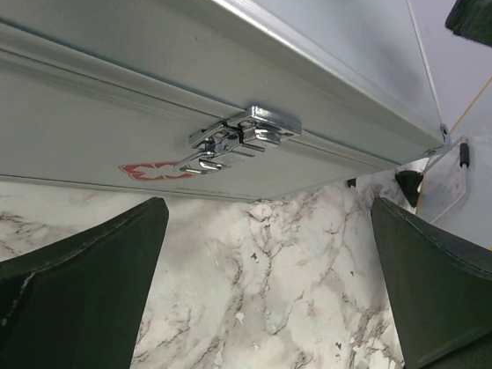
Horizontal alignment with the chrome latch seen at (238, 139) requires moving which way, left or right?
left
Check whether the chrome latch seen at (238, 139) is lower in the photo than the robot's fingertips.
no
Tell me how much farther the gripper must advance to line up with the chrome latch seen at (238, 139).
0.010 meters
